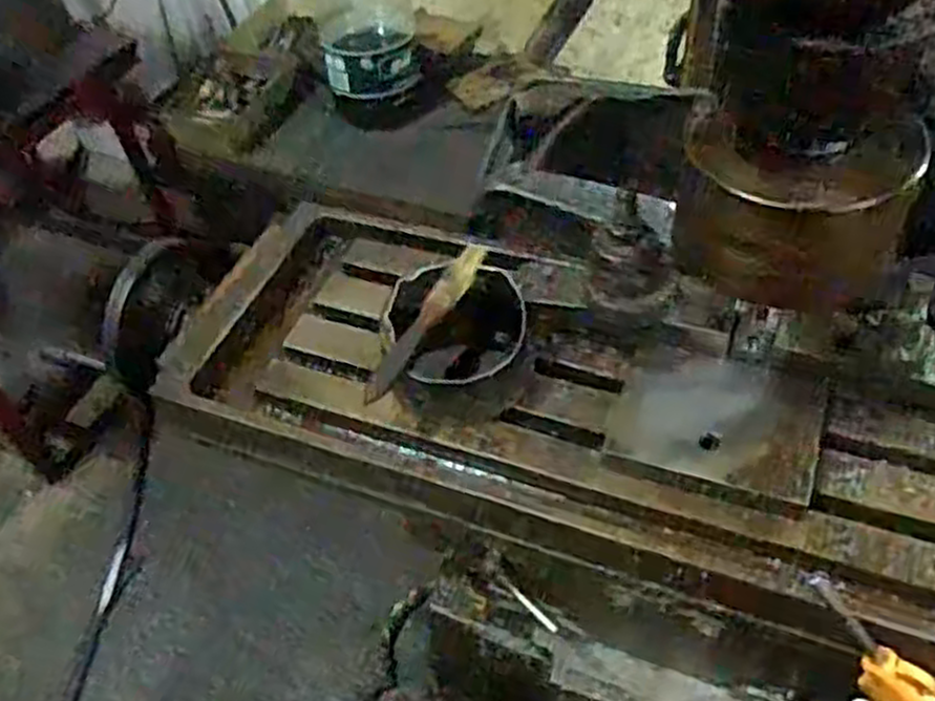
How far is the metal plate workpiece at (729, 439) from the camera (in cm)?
54.5
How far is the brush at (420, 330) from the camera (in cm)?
57.3
